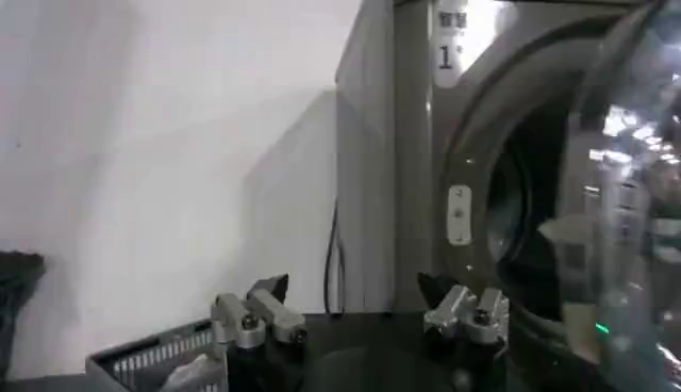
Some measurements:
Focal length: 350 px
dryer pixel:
(415, 161)
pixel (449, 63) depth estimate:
20.1 in
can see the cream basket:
No
